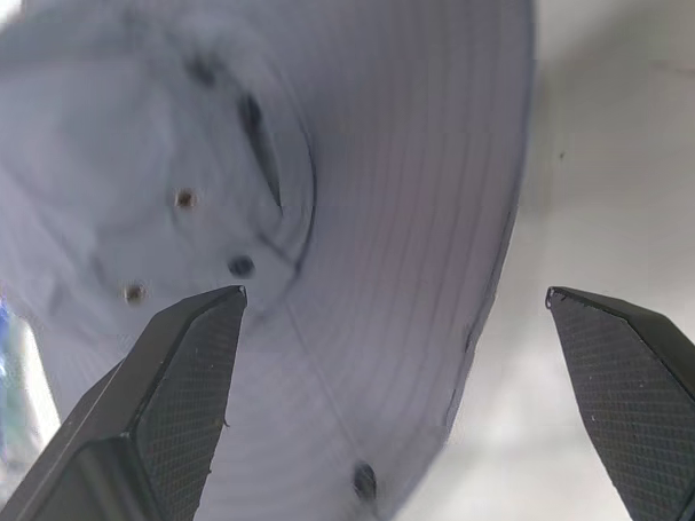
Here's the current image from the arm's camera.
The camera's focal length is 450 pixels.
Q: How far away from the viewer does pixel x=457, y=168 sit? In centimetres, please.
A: Approximately 12.5 cm.
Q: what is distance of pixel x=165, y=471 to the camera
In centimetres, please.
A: Close to 6.3 cm.
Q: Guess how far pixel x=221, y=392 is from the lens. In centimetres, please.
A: The depth is 8.7 cm.
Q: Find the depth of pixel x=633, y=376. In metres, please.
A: Depth: 0.071 m.
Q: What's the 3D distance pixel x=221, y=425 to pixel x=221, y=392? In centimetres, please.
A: Around 0.6 cm, point to point.
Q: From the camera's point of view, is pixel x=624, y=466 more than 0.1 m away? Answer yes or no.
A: No
